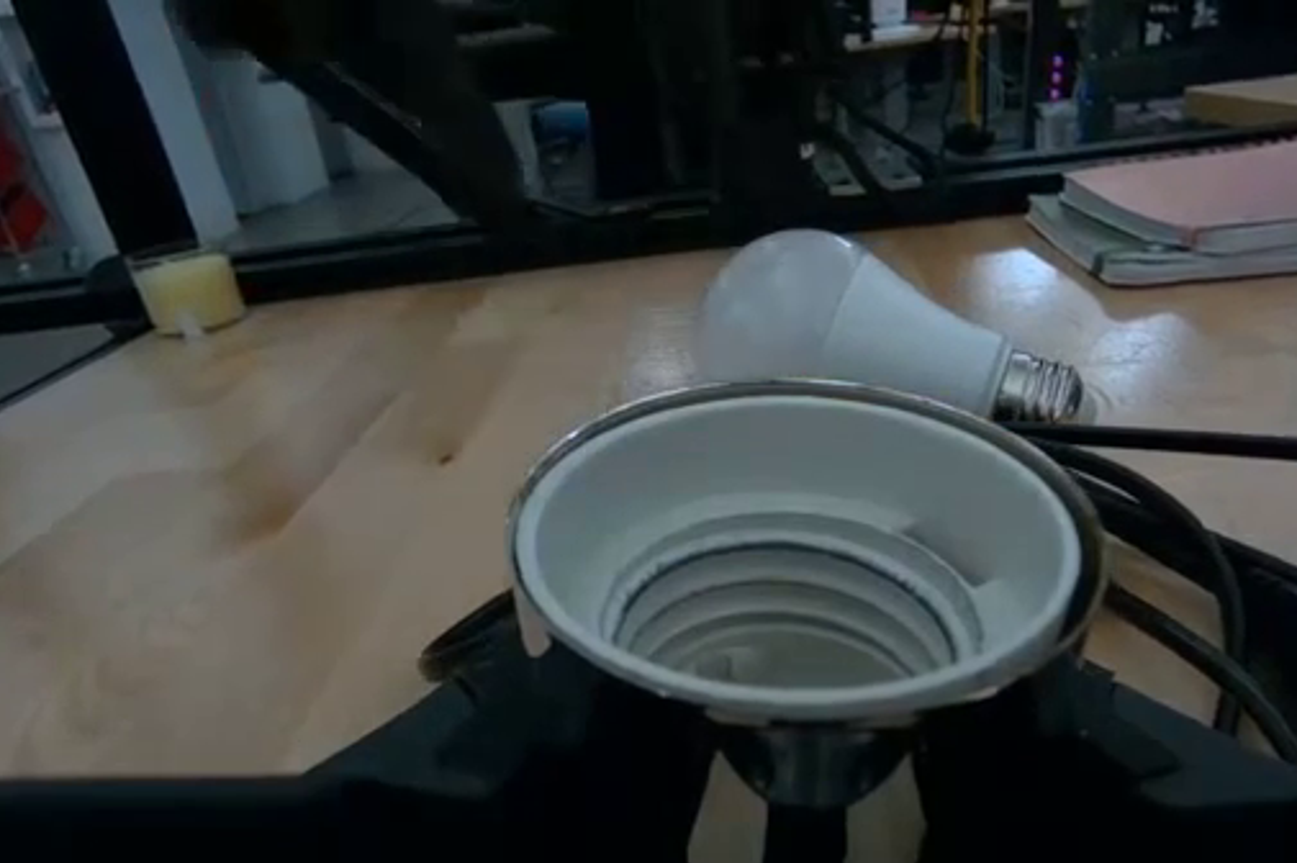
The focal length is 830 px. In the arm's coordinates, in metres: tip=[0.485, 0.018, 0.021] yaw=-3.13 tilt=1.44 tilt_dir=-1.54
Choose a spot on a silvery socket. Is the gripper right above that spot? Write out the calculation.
Silvery socket: pixel (802, 597)
Going straight down, the gripper lands at: (748, 606)
Error right in the picture ≈ 0.007 m
Error up in the picture ≈ 0.001 m
Picture right, in the arm's axes = (cos(yaw), sin(yaw)) = (cos(-3.13), sin(-3.13)) = (-1.000, -0.012)
Picture up, in the arm's axes = (-sin(yaw), cos(yaw)) = (0.012, -1.000)
Move = error right × picture right + error up × picture up = 0.007 × (-1.000, -0.012) + 0.001 × (0.012, -1.000) = (-0.007, -0.001) m
New position = tip + move = (0.485, 0.018) + (-0.007, -0.001) = (0.478, 0.017) m
Length of the move = √((-0.007)² + (-0.001)²) = 0.007 m
Lined up (within 0.02 m)? 0.007 < 0.02, so yes
